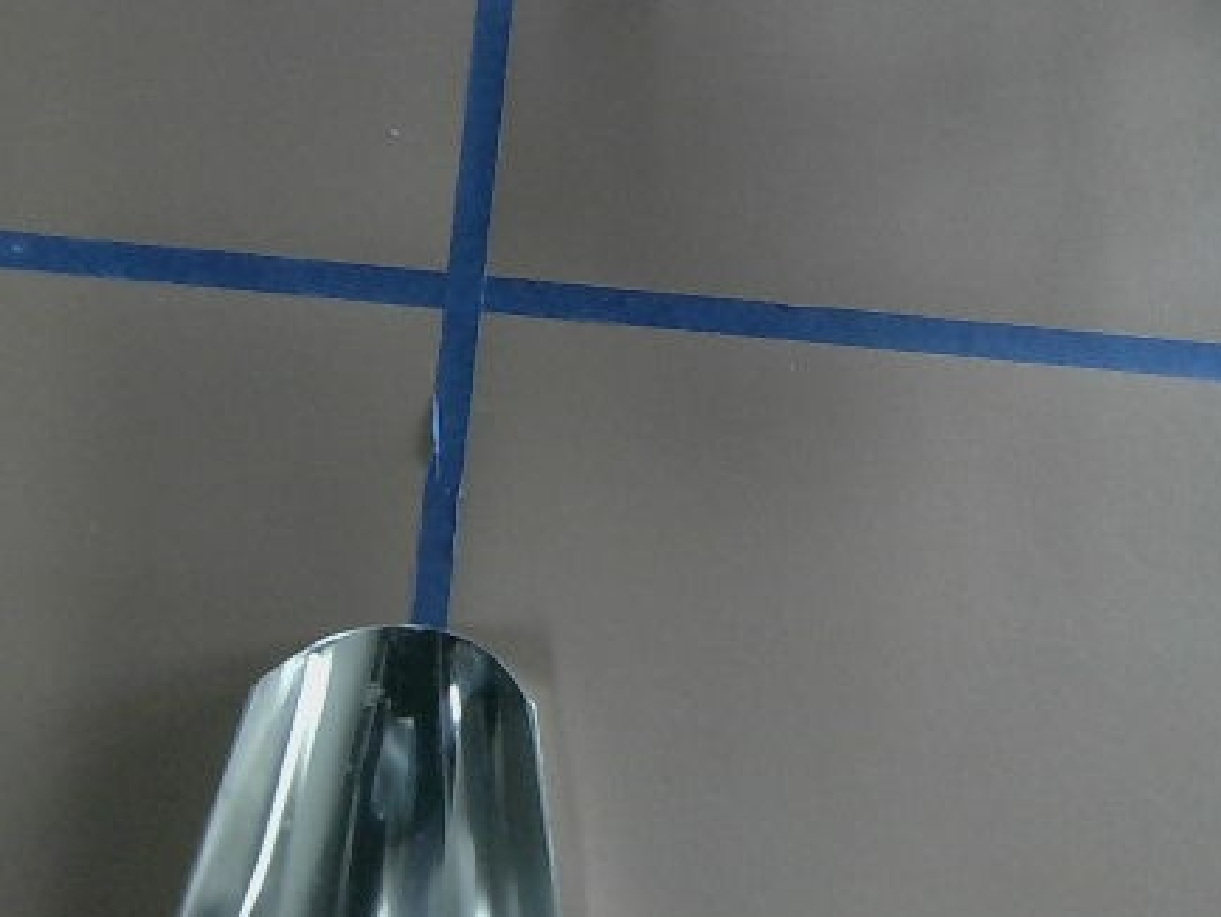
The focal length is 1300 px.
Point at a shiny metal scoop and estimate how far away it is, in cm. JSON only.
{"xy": [375, 867], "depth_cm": 31.7}
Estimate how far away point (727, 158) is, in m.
0.358
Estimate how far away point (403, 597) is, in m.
0.344
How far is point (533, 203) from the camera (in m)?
0.354
